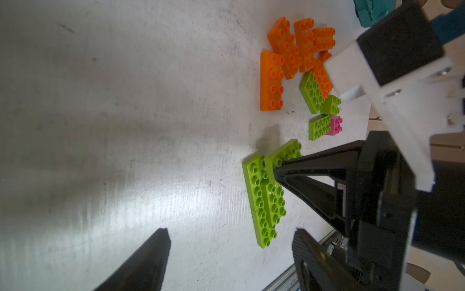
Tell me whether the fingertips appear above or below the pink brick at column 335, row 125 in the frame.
below
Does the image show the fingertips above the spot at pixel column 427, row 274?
yes
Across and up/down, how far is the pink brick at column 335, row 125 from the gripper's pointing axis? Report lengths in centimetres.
right: 20.3 cm, then down: 2.3 cm
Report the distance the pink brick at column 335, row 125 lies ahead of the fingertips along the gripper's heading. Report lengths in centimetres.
around 23.6 cm
